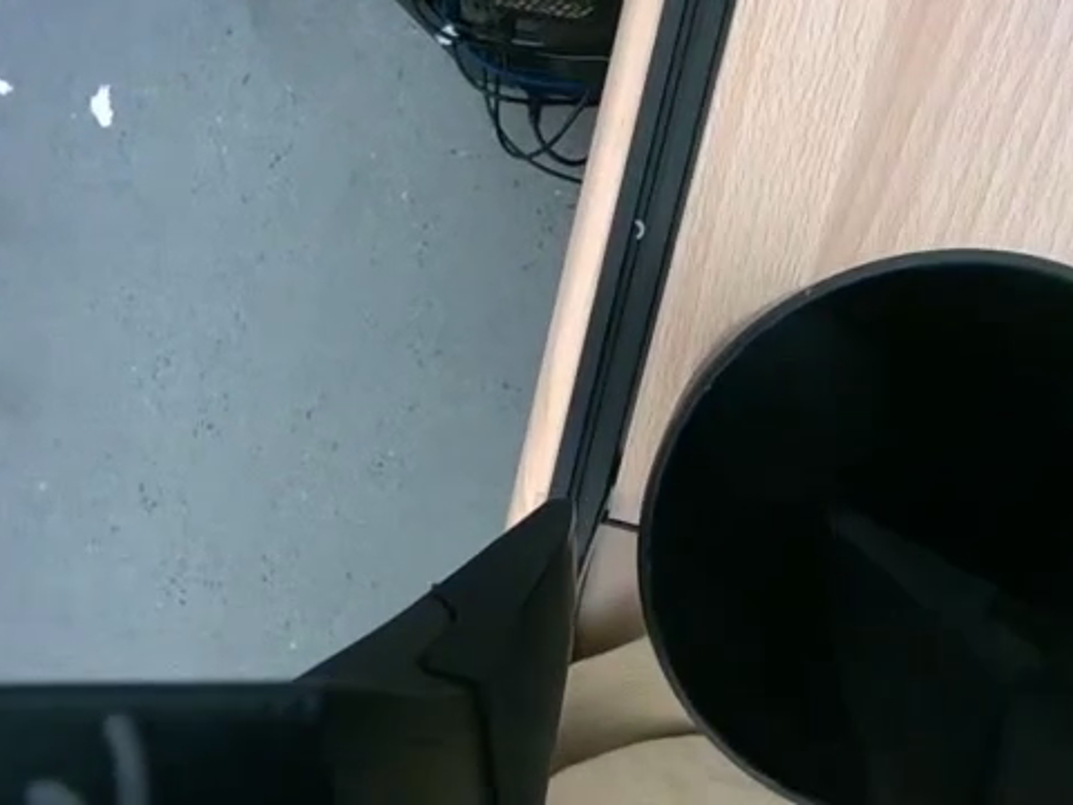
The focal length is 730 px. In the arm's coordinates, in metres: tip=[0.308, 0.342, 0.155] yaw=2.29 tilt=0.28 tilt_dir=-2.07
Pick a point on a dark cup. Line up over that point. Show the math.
Dark cup: pixel (962, 394)
Spot straight below the gripper: (697, 445)
Error right in the picture ≈ 0.049 m
Error up in the picture ≈ 0.020 m
Picture right, in the arm's axes = (cos(yaw), sin(yaw)) = (cos(2.29), sin(2.29)) = (-0.659, 0.752)
Picture up, in the arm's axes = (-sin(yaw), cos(yaw)) = (-0.752, -0.659)
Move = error right * picture right + error up * picture up = 0.049 * (-0.659, 0.752) + 0.020 * (-0.752, -0.659) = (-0.047, 0.024) m
New position = tip + move = (0.308, 0.342) + (-0.047, 0.024) = (0.261, 0.366) m
Length of the move = sqrt((-0.047)^2 + 0.024^2) = 0.053 m
Lined up before the move (within 0.02 m)? 0.053 >= 0.02, so no
